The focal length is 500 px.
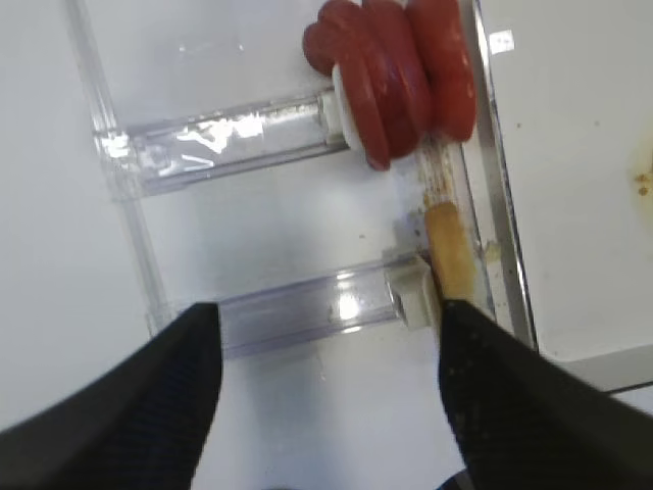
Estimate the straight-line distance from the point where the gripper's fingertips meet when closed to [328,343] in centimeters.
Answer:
16.8

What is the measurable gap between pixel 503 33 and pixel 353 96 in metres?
0.108

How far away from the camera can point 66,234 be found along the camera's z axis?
27.1 cm

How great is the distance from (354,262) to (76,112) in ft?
0.551

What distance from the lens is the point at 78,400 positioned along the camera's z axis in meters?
0.076

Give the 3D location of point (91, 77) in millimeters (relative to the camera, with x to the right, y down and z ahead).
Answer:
(-123, -75, 263)

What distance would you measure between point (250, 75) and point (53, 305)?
0.165 m

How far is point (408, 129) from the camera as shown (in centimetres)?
21.6

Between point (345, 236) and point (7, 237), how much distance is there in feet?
0.596

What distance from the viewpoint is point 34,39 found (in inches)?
10.23

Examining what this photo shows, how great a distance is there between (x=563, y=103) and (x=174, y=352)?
0.823 feet

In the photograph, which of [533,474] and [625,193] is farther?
[625,193]

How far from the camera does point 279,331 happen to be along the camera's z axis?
0.282 metres

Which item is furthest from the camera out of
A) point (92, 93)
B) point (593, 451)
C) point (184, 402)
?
point (92, 93)

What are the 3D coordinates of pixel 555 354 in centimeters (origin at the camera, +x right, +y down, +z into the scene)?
(12.9, 7.6, 28.6)

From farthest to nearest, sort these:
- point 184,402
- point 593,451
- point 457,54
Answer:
1. point 457,54
2. point 184,402
3. point 593,451

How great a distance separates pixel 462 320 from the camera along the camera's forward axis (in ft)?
0.342

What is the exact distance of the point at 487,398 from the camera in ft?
0.300

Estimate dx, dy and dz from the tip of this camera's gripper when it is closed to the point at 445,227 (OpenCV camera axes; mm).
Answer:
(48, -26, 86)

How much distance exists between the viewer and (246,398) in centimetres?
28.6

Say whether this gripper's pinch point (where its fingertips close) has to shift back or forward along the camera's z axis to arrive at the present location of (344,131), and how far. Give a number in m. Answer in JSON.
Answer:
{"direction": "forward", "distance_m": 0.095}

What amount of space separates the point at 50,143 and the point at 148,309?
102 millimetres

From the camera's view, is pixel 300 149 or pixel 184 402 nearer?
pixel 184 402

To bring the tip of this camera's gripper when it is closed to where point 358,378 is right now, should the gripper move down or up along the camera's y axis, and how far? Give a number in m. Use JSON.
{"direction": "down", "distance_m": 0.062}

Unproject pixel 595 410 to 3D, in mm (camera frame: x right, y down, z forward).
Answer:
(38, 27, 71)

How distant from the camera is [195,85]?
265 millimetres
